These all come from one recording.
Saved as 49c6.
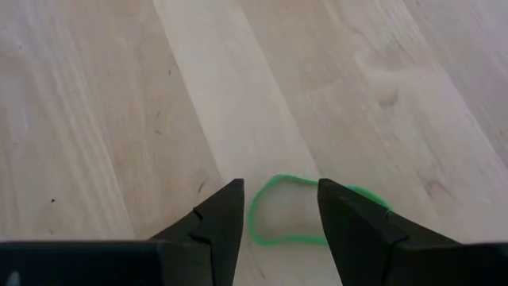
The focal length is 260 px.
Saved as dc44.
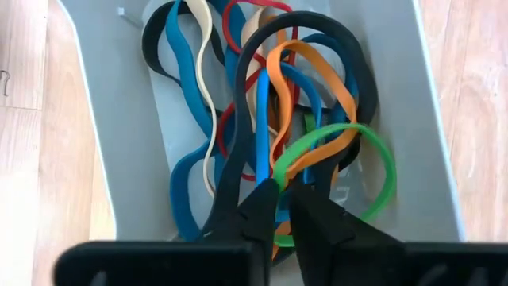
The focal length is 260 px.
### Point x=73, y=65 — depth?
189 millimeters

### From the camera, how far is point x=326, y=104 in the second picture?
150 millimeters

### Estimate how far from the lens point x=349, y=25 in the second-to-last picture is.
152 millimeters

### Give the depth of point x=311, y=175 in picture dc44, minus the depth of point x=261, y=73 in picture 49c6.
-20 millimeters

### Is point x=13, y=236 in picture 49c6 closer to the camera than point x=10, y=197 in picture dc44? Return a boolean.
true

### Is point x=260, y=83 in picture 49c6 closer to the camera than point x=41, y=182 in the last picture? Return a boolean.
true

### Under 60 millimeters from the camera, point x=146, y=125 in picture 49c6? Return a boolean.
false

